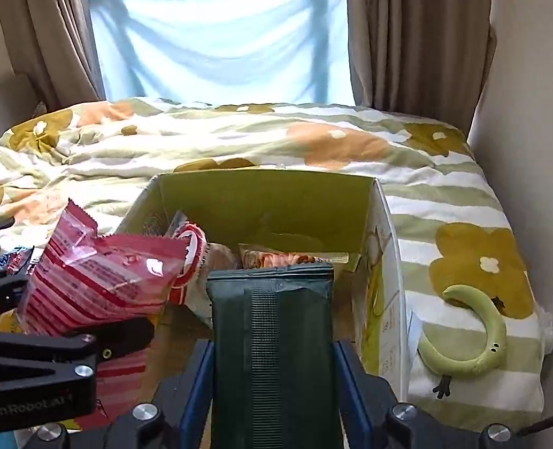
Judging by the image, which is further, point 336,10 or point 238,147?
point 336,10

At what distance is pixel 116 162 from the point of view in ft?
3.08

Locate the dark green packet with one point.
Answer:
(274, 382)

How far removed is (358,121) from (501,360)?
84.6 centimetres

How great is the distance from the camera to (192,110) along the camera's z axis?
1.15 meters

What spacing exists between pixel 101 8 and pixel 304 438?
1.73 metres

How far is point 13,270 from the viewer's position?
0.35 m

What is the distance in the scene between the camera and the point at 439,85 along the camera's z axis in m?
1.09

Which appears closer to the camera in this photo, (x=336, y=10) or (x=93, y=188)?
(x=93, y=188)

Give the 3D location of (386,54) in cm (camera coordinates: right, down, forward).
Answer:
(39.7, -63.2, 104.1)

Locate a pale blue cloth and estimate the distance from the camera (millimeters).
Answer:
(216, 46), 1262 millimeters

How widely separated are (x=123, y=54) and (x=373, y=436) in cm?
169.3

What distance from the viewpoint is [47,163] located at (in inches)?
39.33

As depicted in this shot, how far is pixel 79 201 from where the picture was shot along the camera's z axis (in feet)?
2.74

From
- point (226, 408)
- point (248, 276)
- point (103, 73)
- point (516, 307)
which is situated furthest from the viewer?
point (103, 73)

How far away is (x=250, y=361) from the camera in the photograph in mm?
104

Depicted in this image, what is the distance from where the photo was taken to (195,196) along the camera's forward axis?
1.146ft

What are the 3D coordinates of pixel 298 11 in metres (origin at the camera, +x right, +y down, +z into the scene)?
(0.092, -0.874, 1.130)

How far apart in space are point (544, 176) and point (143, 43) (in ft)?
5.26
